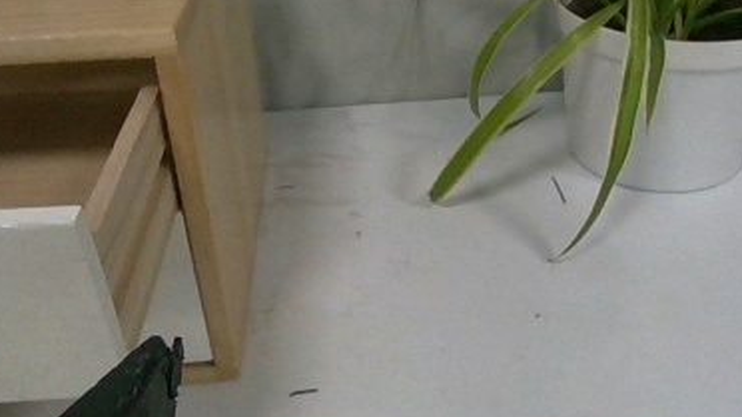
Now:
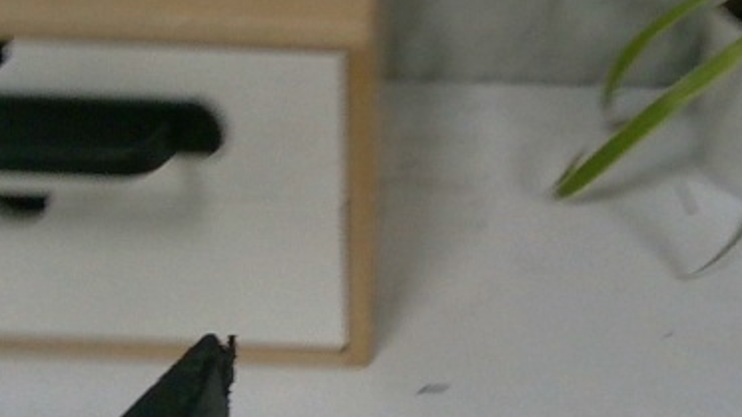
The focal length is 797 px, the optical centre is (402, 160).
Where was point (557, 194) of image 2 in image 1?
[432, 198]
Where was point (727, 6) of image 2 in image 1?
[576, 3]
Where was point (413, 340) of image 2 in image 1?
[287, 349]
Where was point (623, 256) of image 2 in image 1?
[496, 248]
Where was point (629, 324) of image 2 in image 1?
[500, 310]
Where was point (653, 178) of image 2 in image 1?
[526, 174]
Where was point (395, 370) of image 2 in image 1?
[268, 379]
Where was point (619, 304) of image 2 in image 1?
[491, 293]
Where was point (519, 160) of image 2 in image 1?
[396, 171]
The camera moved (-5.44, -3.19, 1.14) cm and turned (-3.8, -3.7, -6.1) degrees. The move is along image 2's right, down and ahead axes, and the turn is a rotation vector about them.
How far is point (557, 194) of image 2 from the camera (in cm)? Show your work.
Match in image 1: (432, 198)
Lens distortion: small
Without the rotation = (432, 198) rotated by (3.8, 3.7, 6.1) degrees = (482, 151)
Disparity in x = 482 - 557 = -75 px
Pixels from centre = 482 - 402 = 80 px
Depth = (focal length * move right - pixels from centre * move ahead) / disparity = (797 * (-5.44) - 80 * 1.14) / (-75) = (-4335.68 - 91.2) / (-75) = -4426.88 / (-75) = 59.0 cm
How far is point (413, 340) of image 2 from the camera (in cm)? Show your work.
Match in image 1: (287, 349)
Lens distortion: small
Without the rotation = (287, 349) rotated by (3.8, 3.7, 6.1) degrees = (324, 283)
Disparity in x = 324 - 413 = -89 px
Pixels from centre = 324 - 402 = -78 px
Depth = (focal length * move right - pixels from centre * move ahead) / disparity = (797 * (-5.44) - (-78) * 1.14) / (-89) = (-4335.68 - (-88.92)) / (-89) = -4246.76 / (-89) = 47.7 cm
